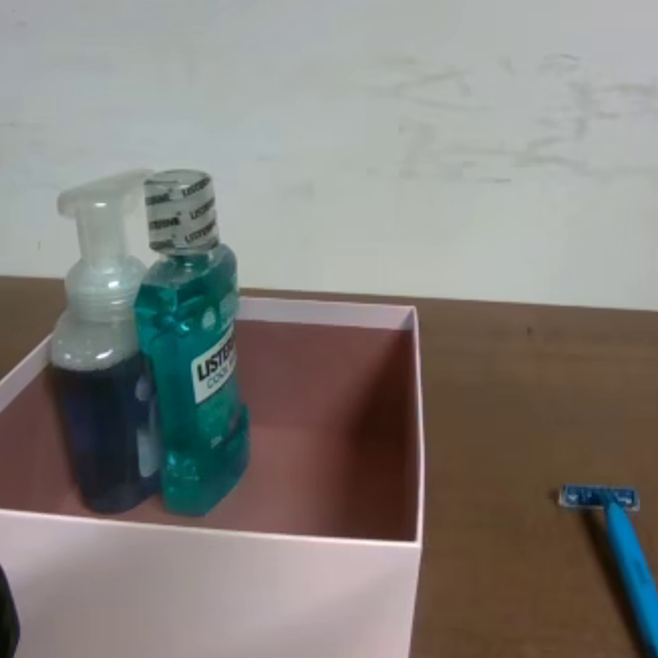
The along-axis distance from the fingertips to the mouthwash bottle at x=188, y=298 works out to 21 cm.
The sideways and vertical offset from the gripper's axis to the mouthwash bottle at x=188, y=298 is 7 cm to the left and 3 cm down.
